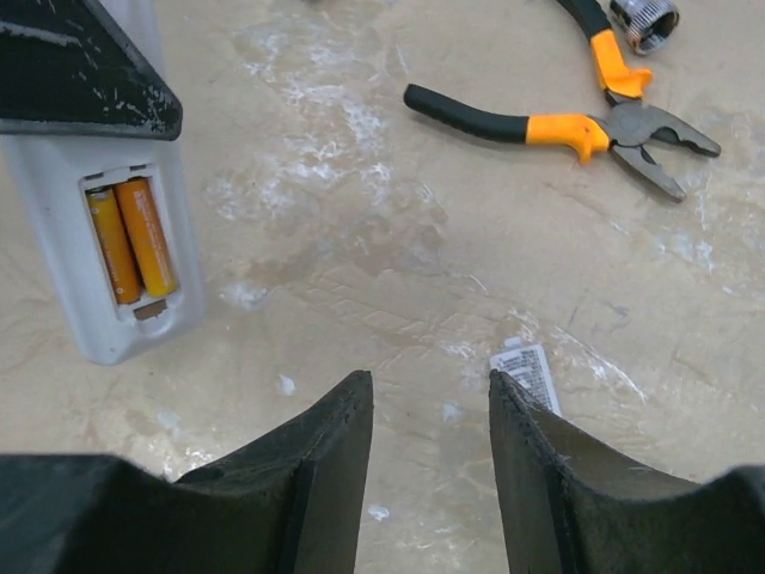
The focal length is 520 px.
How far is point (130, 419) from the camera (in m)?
0.246
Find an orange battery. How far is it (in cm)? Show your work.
Pixel: (135, 197)
Endpoints: (129, 181), (164, 295)
Size in the image = √((164 − 129)² + (295 − 181)²) = 119 px
True size ≈ 4.2 cm
Distance = focal length × true size / size in the image = 520 × 4.2 / 119 = 18.4 cm
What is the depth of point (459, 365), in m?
0.233
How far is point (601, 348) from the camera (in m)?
0.227
